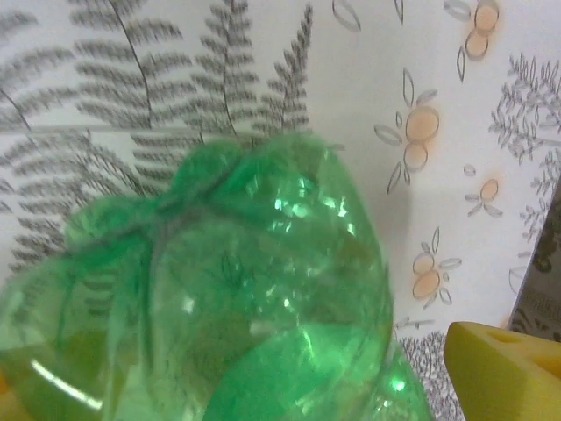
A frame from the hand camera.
Give me the direct distance from the spot at (39, 230) to the spot at (140, 176). I need it in centimeters. 2.6 cm
I'd like the distance from the camera to the spot at (39, 230). I need it in centimeters. 7.9 cm
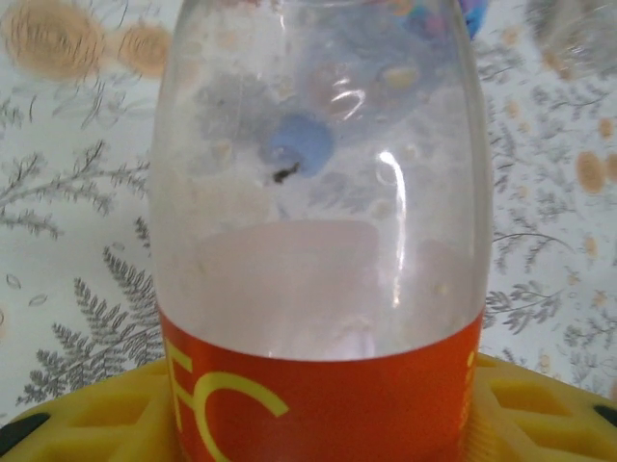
Give me the direct distance from the spot at (35, 285) to the spot at (77, 377). I need it in centimeters. 4.5 cm
I'd like the distance from the camera to the spot at (35, 285). I need it in centimeters. 16.2 cm
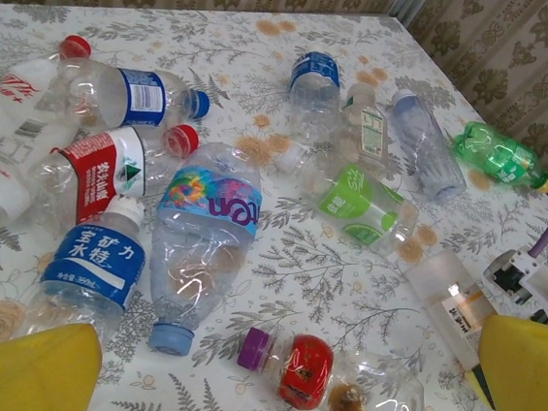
Give me the direct distance from the spot at (508, 157) to the spot at (420, 155). I need it in centimeters. 14.8 cm
I'd like the distance from the camera to the spot at (192, 100). I need it in centimeters. 41.5 cm
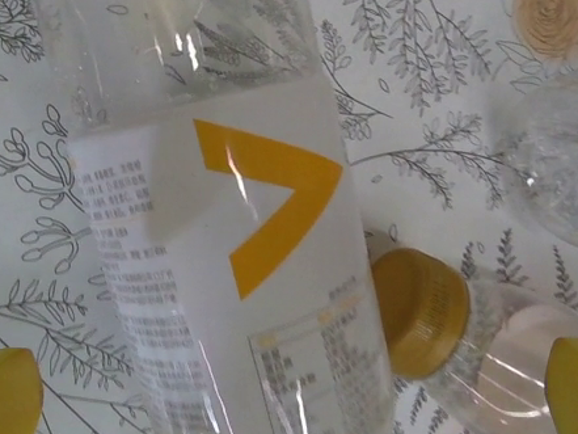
Give me the direct distance from the spot at (573, 391) to the spot at (51, 365). I need it in centimeters. 14.2 cm
I'd like the distance from the camera to the spot at (161, 37). I need it in centimeters. 15.2 cm
